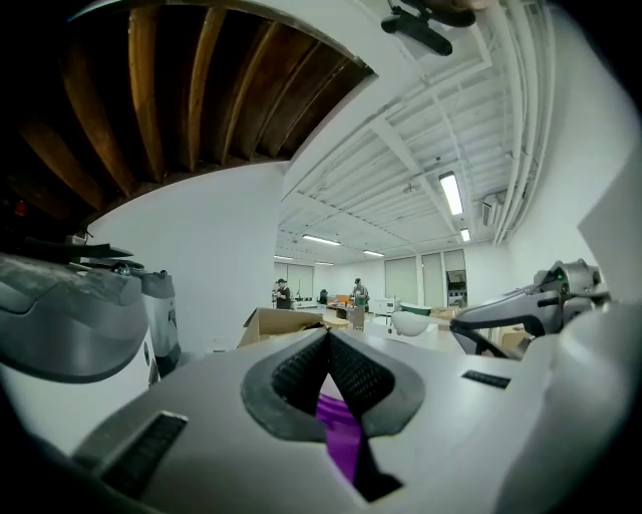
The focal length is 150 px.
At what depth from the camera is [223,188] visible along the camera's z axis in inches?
45.10

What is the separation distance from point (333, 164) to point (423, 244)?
418.3 cm

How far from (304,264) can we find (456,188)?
15.038 ft

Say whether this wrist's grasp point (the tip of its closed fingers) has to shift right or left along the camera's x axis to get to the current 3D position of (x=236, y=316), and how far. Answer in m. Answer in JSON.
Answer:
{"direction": "left", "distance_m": 0.809}

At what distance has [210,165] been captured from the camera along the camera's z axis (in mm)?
1005

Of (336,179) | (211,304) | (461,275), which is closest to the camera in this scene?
(211,304)

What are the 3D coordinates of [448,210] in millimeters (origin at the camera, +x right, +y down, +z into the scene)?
(2549, -938, 2543)

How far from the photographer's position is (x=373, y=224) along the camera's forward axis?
11.780ft

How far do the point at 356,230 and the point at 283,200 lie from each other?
2.226 m

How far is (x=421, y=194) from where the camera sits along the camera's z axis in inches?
87.62

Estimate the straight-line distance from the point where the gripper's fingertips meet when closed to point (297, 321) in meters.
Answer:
1.049

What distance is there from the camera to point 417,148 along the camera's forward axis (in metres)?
1.377

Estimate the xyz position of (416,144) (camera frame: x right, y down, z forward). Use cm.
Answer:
(103.6, -126.3, 132.6)

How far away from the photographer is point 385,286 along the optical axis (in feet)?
17.625

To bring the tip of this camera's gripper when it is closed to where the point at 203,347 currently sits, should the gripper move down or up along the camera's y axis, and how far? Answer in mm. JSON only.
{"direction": "down", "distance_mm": 719}

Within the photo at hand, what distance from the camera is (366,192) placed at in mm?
2341

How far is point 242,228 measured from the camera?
129.1 centimetres

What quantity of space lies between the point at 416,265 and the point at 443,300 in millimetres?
1547

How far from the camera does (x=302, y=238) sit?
4.090m

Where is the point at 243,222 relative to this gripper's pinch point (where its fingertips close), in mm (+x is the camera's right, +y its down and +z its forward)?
(-770, -366, 1190)

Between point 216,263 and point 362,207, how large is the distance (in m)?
2.588

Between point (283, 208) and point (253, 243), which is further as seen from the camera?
point (283, 208)

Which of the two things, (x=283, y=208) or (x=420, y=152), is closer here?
(x=420, y=152)

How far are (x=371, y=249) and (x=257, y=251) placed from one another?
4.039m

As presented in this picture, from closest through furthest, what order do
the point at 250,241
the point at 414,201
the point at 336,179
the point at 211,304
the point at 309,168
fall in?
the point at 211,304 < the point at 250,241 < the point at 309,168 < the point at 336,179 < the point at 414,201

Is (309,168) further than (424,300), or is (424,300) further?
(424,300)

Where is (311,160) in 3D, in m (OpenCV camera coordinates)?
(-0.141, -1.008, 1.439)
